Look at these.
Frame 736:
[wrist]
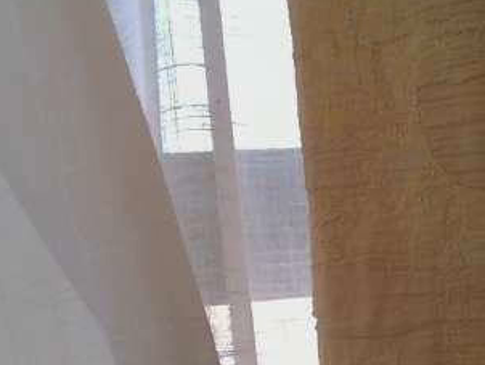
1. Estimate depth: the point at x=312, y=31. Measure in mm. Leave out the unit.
426
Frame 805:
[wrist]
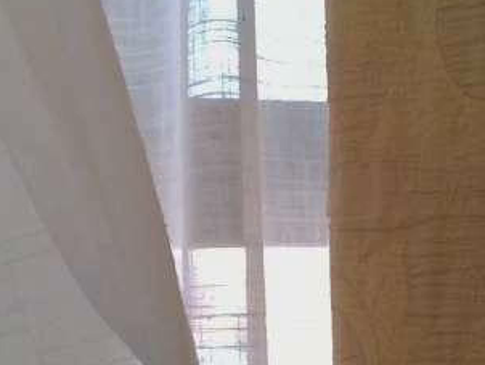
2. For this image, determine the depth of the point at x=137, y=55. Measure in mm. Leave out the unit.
674
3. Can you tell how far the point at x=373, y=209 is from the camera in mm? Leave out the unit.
423
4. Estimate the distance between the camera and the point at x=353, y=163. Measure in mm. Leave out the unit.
437
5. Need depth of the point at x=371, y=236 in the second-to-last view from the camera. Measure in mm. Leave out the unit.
379
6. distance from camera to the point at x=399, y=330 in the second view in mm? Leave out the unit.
398
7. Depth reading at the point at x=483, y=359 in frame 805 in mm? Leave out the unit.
375
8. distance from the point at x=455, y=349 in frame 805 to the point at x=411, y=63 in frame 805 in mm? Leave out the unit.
193
